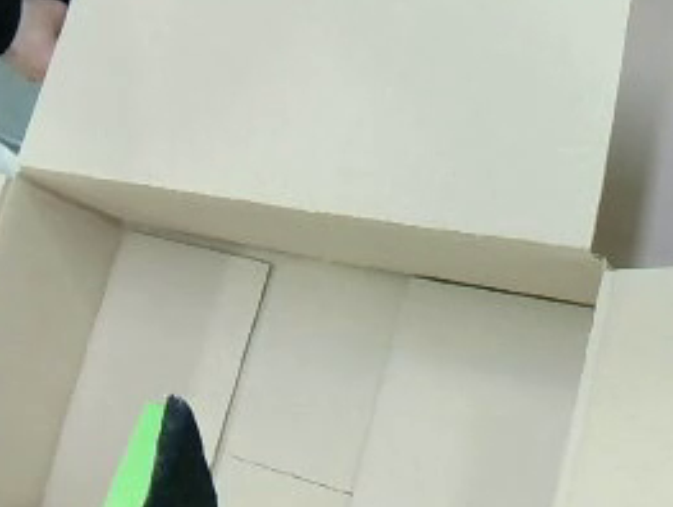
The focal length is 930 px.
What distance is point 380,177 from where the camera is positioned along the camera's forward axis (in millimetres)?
411

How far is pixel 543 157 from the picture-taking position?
376mm

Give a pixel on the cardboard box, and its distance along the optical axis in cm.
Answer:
(339, 113), 42.9 cm

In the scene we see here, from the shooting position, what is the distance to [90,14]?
529 millimetres

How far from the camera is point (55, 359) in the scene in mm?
582

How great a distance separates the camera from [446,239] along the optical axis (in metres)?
0.406

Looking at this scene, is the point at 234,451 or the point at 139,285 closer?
the point at 234,451

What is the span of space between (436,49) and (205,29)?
5.45 inches

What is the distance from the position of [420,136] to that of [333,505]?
0.212 meters

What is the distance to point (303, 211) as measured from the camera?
0.429m

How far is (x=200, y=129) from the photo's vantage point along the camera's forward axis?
1.530ft

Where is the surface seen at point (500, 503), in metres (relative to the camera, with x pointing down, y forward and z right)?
(0.127, 0.452, 0.081)

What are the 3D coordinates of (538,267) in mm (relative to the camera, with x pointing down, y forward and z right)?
(7, 411, 91)

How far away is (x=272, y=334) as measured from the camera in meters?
0.539

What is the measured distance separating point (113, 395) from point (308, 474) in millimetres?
151

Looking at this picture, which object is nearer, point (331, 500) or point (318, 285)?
point (331, 500)

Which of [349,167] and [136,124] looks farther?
[136,124]

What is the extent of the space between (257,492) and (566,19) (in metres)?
0.309
